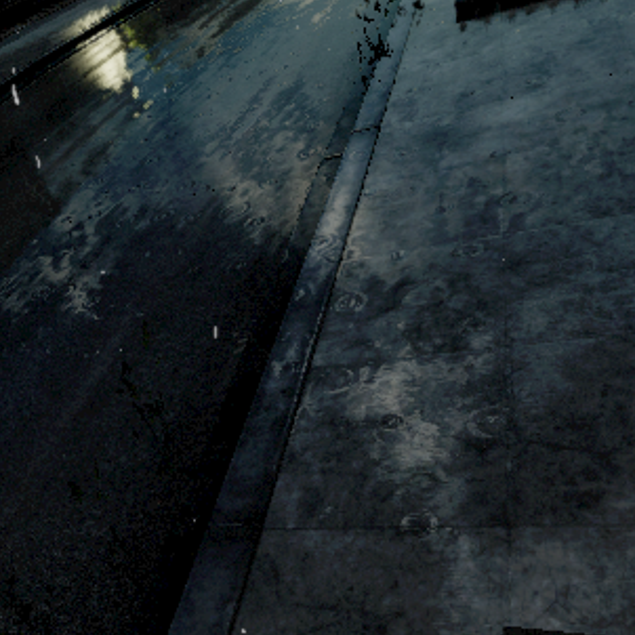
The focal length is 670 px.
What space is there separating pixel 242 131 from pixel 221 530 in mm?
7692

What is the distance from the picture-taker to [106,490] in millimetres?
4457

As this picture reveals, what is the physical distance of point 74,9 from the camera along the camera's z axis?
28.7 metres

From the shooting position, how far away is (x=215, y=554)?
132 inches

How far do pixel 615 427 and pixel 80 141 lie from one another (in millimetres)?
11407

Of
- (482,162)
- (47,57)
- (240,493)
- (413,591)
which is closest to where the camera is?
(413,591)

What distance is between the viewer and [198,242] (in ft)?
24.4

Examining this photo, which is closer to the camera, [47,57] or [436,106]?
[436,106]

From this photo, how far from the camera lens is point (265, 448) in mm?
3945

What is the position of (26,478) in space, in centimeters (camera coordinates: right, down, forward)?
(-220, 121, 482)

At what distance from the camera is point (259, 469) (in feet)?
12.5

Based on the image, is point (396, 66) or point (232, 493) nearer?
point (232, 493)

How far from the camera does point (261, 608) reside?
3029mm

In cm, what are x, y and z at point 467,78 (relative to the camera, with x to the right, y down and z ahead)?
(167, -261, 831)

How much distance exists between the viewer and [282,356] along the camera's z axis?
4702 mm

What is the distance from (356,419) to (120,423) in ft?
6.80

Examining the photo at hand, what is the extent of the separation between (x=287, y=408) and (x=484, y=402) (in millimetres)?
1200

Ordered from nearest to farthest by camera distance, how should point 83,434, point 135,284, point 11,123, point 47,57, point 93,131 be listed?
1. point 83,434
2. point 135,284
3. point 93,131
4. point 11,123
5. point 47,57

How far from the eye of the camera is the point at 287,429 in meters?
4.04

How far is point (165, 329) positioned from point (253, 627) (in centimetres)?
359

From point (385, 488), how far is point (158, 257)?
15.5 feet

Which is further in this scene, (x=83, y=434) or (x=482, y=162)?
(x=482, y=162)

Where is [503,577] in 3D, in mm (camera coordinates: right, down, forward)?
(819, 1148, 2862)
